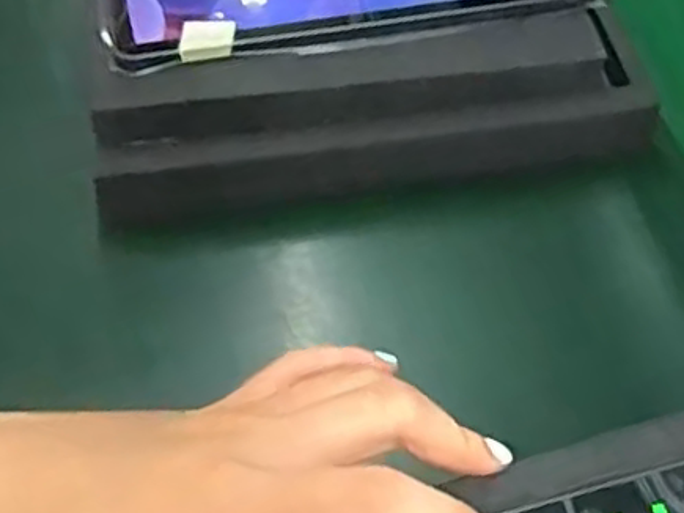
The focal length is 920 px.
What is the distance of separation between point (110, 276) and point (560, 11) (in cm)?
27.7

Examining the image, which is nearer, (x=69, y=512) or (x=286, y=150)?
(x=69, y=512)

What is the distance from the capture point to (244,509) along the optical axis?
0.718 feet

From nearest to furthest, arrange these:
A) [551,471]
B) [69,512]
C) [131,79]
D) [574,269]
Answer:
[69,512] < [551,471] < [131,79] < [574,269]

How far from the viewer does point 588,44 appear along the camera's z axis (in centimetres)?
48.2

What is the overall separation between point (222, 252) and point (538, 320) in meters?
0.180

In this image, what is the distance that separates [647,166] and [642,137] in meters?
0.016

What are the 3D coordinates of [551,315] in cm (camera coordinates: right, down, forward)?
(12.1, 3.4, 52.0)

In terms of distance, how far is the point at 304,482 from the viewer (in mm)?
222

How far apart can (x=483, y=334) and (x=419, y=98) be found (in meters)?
0.144

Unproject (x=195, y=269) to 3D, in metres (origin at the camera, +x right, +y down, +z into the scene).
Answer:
(-0.076, 0.007, 0.520)

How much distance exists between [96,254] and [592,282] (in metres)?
0.265

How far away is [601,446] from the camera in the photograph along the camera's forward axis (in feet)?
0.883

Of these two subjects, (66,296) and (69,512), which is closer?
(69,512)

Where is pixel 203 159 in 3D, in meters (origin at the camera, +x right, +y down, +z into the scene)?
(-0.065, -0.048, 0.476)

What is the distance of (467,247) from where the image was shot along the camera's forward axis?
1.714 feet

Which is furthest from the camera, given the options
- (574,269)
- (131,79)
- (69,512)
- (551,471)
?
(574,269)

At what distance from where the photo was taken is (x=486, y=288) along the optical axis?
525 mm

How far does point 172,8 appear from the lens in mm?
487

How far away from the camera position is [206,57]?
1.548 ft

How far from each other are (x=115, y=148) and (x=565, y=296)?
0.250 m

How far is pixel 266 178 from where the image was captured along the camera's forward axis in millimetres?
488

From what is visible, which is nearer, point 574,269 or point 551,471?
point 551,471
